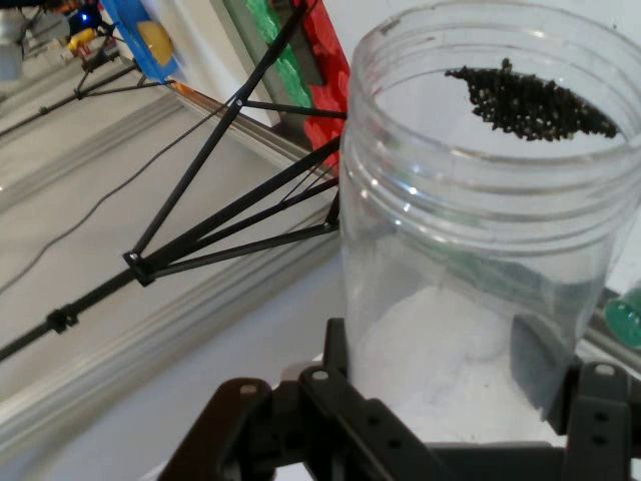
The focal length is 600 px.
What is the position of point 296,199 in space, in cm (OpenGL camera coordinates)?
(-4.4, 8.1, -116.9)

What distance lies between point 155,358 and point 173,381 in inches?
2.71

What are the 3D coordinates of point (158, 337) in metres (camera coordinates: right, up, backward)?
(-0.312, -0.186, -1.180)

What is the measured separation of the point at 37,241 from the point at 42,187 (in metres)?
0.65

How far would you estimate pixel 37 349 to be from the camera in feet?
4.94

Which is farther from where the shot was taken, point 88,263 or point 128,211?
point 128,211

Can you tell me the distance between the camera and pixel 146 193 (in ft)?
7.22

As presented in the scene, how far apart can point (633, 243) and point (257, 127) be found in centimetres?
153.3

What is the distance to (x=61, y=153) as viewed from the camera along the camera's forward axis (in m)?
3.11

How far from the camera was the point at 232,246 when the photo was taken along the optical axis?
1418 mm

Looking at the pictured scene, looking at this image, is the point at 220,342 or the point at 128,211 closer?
the point at 220,342

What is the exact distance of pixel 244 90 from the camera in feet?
3.17

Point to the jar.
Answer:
(471, 252)

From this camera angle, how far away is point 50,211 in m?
2.58

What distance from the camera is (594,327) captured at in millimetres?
716

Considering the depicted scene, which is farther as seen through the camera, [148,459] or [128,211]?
[128,211]

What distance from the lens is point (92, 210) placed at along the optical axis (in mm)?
2302

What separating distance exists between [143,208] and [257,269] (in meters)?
1.01
